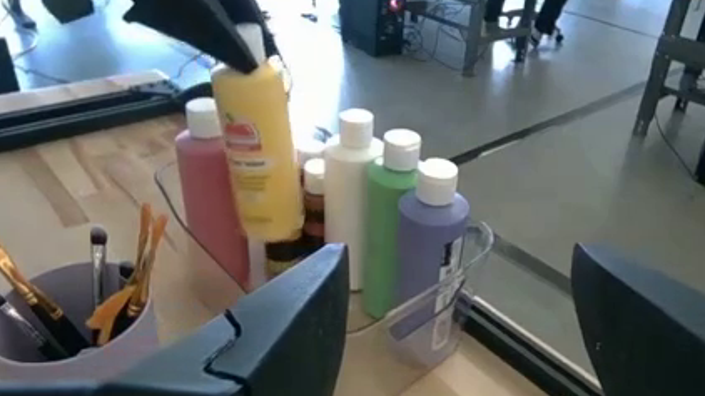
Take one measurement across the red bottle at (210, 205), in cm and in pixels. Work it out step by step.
Physical size ≈ 14.1 cm
Endpoints: (188, 104), (225, 269)
Apparent size = √((225 - 188)² + (269 - 104)²) = 169 px
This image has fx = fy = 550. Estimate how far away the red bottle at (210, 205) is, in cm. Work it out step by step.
Distance from the camera = focal length × physical size / apparent size = 550 × 14.1 / 169 = 45.9 cm
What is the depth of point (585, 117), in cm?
311.3
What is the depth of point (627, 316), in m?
0.084
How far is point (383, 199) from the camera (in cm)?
40.4
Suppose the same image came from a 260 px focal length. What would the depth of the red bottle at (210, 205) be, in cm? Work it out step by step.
Distance from the camera = focal length × physical size / apparent size = 260 × 14.1 / 169 = 21.7 cm
